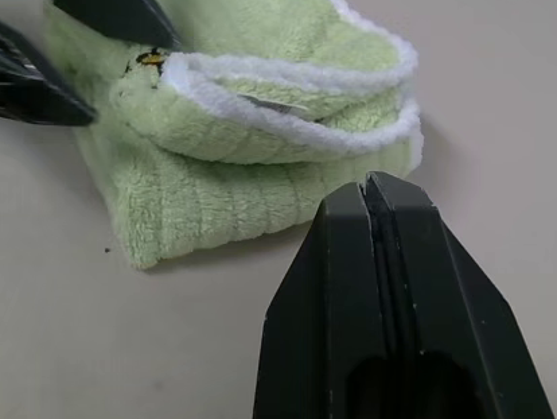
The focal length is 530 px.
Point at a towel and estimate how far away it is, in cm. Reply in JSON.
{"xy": [219, 142], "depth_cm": 16.6}
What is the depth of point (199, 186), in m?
0.174
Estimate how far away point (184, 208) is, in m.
0.169
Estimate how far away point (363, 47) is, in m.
0.219
